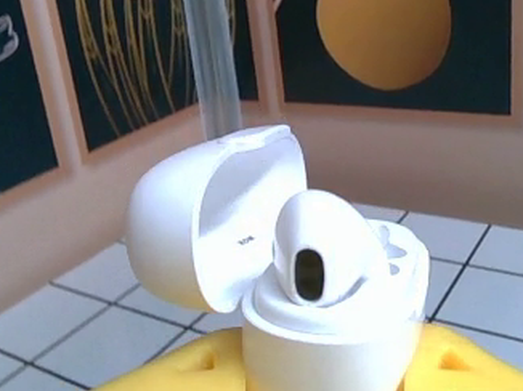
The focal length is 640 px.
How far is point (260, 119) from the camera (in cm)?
91.7
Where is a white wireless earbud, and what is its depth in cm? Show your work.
Position in the image: (329, 247)
Endpoints: (291, 197), (349, 293)
Size in pixels = √((349 − 291)² + (293 − 197)²) = 112 px
Real size ≈ 1.3 cm
Depth = focal length × real size / size in pixels = 640 × 1.3 / 112 = 7.4 cm
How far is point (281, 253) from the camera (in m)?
0.074
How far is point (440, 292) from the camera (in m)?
0.604
